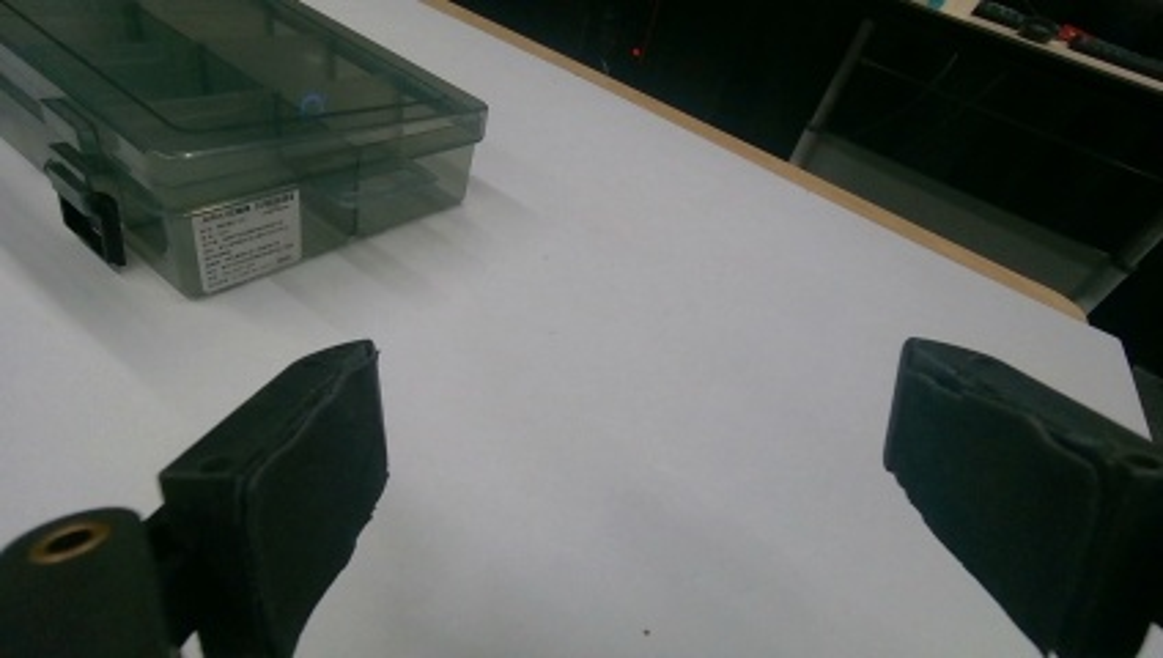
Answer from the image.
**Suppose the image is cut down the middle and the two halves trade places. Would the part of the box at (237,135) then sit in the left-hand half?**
no

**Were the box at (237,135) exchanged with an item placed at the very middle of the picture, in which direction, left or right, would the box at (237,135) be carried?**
right

